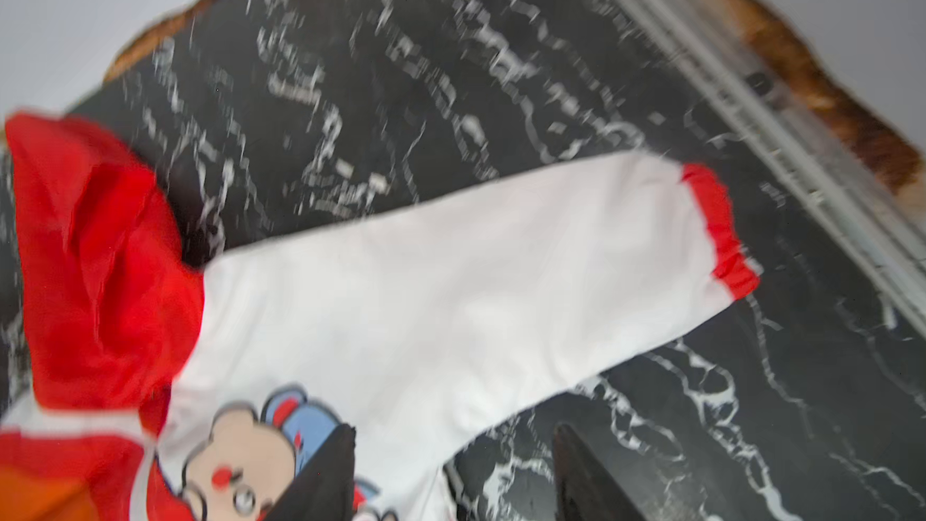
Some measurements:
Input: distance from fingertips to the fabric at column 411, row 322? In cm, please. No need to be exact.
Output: 16 cm.
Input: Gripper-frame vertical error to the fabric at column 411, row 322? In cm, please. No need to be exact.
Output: 7 cm down.
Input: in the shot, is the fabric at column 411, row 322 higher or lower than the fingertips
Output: Higher.
